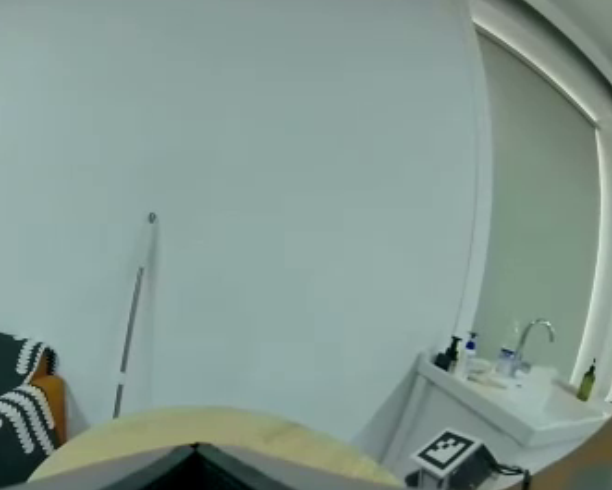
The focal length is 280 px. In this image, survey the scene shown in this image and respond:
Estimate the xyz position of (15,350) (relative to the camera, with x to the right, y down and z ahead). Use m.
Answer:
(-0.958, 0.321, 0.551)

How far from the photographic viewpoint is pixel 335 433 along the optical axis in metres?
0.932

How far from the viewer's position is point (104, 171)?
747mm

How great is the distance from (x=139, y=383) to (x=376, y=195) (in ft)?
3.368

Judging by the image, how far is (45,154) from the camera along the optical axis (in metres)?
0.685

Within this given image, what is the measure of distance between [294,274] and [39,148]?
98.8 cm

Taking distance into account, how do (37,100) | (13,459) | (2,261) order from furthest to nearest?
(37,100)
(2,261)
(13,459)

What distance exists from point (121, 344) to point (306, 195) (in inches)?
30.90

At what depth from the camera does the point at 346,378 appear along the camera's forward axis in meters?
0.945

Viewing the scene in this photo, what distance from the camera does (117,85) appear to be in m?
0.772

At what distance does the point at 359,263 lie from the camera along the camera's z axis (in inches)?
38.02

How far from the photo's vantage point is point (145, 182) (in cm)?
78.5

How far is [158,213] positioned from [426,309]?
3.205 ft

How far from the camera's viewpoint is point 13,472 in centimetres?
26.5

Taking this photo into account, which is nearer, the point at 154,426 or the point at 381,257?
the point at 154,426

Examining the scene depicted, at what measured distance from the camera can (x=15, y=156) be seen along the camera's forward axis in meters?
0.647

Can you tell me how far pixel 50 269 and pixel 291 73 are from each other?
1.056 metres

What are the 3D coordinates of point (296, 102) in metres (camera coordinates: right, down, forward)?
(-0.009, -0.467, 0.934)

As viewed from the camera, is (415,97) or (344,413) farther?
(415,97)

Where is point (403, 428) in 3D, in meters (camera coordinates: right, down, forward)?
(0.419, 0.654, 0.961)

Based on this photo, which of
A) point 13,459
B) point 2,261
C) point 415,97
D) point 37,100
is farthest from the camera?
point 415,97

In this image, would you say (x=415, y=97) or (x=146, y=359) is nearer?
(x=146, y=359)

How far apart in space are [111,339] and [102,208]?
448 mm
